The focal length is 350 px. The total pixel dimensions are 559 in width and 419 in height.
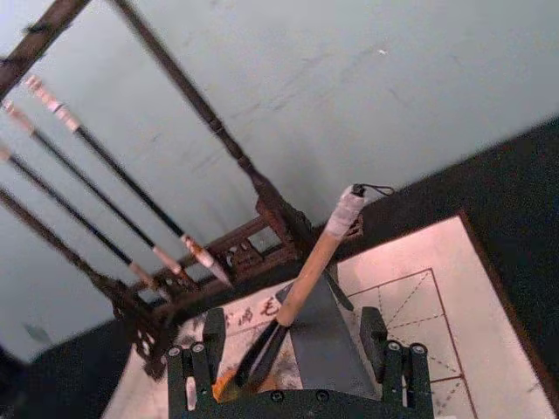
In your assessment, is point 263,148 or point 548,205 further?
point 263,148

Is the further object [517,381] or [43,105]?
[43,105]

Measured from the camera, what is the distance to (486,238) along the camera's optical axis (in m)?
0.297

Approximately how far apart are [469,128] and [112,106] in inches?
16.56

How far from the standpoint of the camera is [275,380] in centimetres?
31.4

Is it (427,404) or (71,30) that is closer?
(427,404)

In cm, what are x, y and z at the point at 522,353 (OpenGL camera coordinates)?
(15.4, -9.1, -21.4)

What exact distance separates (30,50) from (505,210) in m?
0.426

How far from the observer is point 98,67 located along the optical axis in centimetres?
39.7

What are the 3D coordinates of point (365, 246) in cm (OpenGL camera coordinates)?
(9.8, -4.1, -38.3)

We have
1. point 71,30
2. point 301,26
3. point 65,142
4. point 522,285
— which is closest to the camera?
point 522,285

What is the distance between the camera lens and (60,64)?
1.319 ft

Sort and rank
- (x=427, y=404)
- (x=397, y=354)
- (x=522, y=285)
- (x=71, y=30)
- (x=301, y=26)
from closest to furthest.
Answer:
(x=427, y=404)
(x=397, y=354)
(x=522, y=285)
(x=301, y=26)
(x=71, y=30)

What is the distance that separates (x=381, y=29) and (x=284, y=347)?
32.9 cm

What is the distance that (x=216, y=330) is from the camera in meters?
0.149

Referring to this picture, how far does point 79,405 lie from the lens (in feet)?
1.681

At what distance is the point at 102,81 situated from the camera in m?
0.407

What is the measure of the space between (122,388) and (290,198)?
34.8 cm

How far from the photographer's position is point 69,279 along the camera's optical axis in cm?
64.6

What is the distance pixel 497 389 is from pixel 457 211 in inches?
6.87

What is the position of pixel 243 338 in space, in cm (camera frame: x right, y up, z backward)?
(-3.9, -14.7, -39.2)

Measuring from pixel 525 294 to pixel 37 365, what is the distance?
0.918 m

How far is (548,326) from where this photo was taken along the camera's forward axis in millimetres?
221
